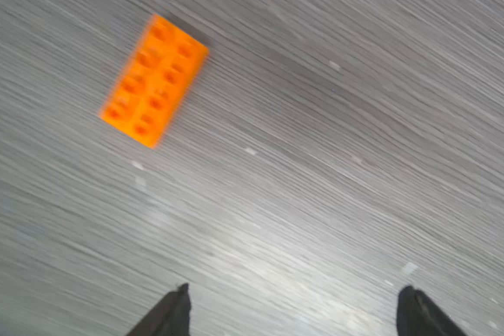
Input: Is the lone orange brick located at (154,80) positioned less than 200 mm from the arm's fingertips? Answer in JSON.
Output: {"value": true}
